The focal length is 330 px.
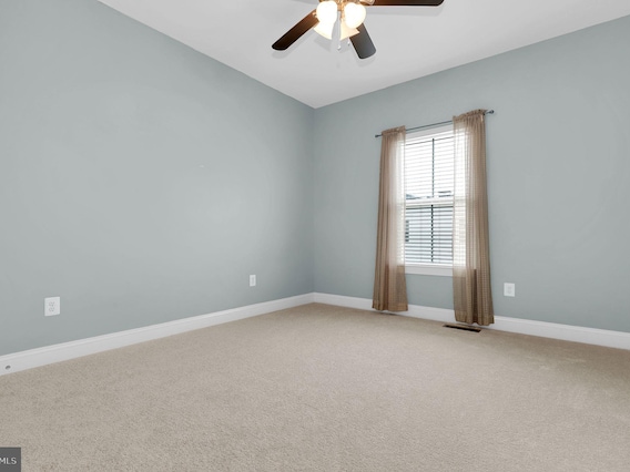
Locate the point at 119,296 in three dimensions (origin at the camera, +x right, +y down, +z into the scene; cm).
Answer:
(-153, 47, 251)

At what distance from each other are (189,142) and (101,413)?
229 cm

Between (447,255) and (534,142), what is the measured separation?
1284 millimetres

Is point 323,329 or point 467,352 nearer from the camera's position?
point 467,352

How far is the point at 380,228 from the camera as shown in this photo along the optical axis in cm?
380

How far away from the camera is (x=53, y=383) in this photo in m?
1.81

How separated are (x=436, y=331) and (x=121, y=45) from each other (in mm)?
3591

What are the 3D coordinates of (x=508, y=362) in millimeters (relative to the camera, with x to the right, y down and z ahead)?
(1315, 866, 2326)

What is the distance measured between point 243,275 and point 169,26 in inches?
93.5

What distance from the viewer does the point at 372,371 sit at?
2104mm

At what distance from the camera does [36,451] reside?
47.8 inches

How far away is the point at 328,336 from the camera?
9.46 feet

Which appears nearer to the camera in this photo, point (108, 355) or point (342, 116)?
point (108, 355)

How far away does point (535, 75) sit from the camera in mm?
3080

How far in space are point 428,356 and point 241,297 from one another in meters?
1.94

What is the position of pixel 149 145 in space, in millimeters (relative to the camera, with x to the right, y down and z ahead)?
(-1394, -758, 2713)

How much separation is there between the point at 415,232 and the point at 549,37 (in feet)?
6.82

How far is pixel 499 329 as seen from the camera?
3181 millimetres

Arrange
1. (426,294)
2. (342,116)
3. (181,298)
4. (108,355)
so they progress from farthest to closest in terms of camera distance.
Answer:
(342,116) > (426,294) > (181,298) > (108,355)

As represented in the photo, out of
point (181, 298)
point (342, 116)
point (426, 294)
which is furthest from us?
point (342, 116)

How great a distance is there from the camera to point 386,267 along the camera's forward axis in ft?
12.3

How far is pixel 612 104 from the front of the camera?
2765 mm

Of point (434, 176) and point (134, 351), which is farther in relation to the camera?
point (434, 176)
